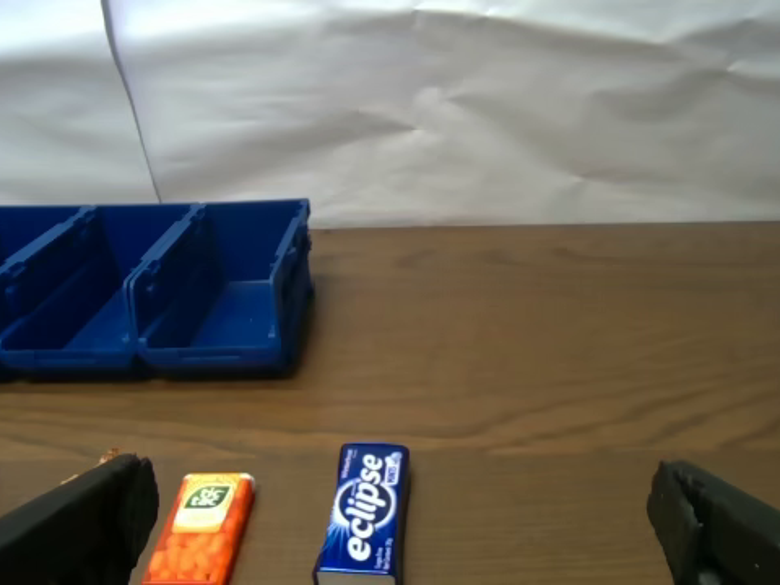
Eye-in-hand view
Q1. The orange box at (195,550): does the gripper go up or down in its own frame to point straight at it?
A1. It's down in the gripper's frame.

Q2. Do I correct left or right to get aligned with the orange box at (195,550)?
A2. Left, that's it.

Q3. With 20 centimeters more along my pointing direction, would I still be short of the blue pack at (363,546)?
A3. No

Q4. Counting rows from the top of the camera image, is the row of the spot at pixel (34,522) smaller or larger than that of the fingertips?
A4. The row number is larger for the spot at pixel (34,522).

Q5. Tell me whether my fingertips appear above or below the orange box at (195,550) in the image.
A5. In the image, the fingertips are above the orange box at (195,550).

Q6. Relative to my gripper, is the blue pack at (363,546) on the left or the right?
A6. The answer is left.

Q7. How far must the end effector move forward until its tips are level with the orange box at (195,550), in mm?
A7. Around 89 millimeters to go.

